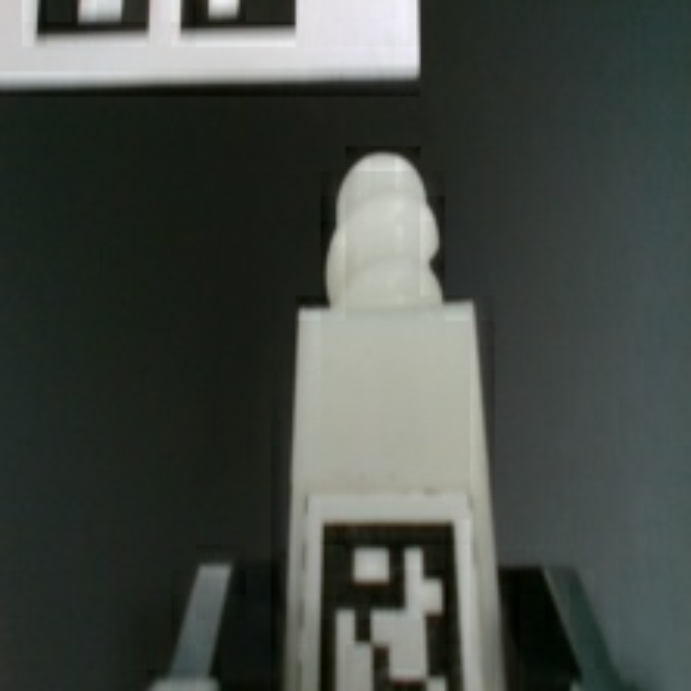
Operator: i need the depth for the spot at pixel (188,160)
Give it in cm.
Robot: 19.8
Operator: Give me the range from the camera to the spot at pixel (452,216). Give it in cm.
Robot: 19.2
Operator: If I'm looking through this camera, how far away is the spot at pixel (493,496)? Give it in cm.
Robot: 18.2
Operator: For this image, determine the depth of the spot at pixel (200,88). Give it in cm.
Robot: 20.1
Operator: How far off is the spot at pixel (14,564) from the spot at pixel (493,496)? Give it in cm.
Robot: 18.1
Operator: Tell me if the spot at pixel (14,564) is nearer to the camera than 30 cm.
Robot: Yes
